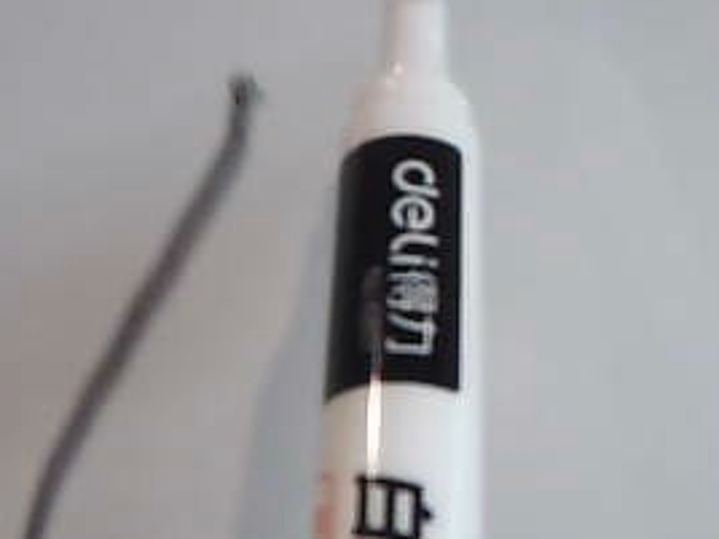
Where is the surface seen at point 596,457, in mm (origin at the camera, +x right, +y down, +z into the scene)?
(36, 29, 183)

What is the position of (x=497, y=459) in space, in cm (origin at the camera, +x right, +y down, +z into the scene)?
(2.1, 3.0, 18.9)

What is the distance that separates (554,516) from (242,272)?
0.063m

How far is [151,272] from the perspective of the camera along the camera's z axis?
207 millimetres

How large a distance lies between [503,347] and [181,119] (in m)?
0.062

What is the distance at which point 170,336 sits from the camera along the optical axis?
0.207 meters

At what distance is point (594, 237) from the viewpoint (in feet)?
0.591

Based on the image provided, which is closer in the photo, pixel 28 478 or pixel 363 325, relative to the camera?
pixel 363 325

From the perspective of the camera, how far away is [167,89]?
0.201 metres

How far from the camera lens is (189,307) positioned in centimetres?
20.5

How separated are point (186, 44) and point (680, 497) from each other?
10.3cm

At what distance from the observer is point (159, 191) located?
20.4cm

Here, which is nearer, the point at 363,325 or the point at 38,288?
the point at 363,325

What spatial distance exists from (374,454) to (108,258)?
0.378 ft

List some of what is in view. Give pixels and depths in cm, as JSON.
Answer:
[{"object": "marker pen", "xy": [401, 486], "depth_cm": 10.2}, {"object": "stroke", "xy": [95, 395], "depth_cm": 21.5}]

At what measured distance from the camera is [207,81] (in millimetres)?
198

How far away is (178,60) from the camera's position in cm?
20.0
